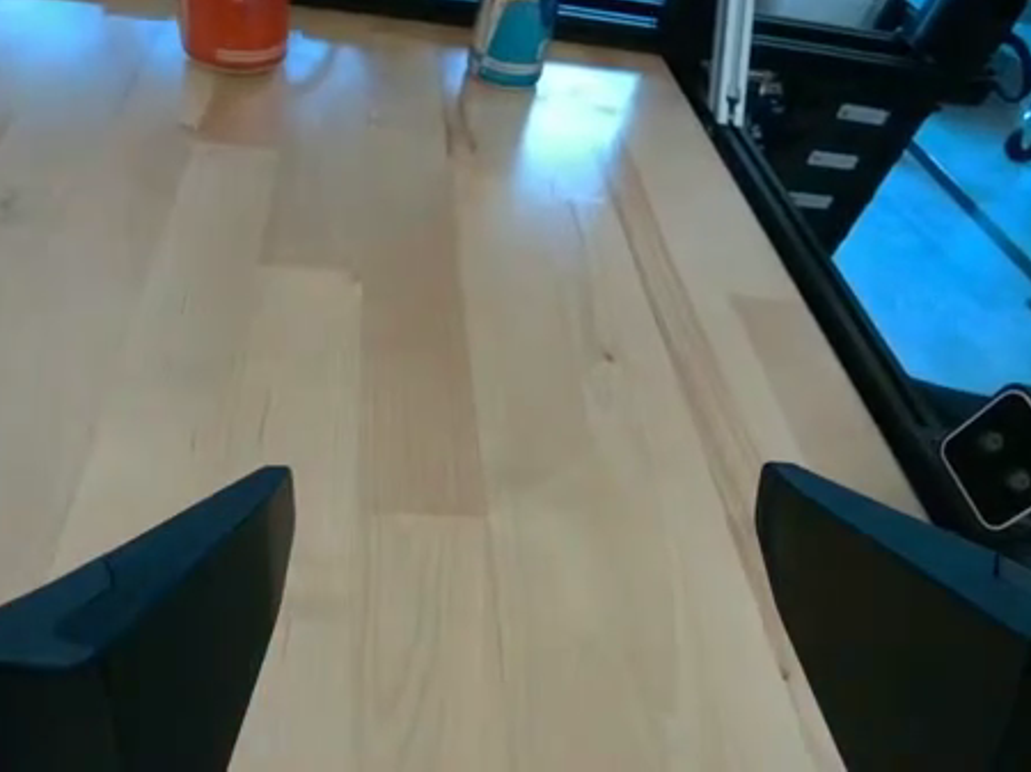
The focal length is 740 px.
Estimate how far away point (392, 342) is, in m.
0.322
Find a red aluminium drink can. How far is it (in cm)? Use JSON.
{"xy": [211, 12], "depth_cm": 43.8}
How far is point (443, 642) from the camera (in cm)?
23.3
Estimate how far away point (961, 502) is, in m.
0.295
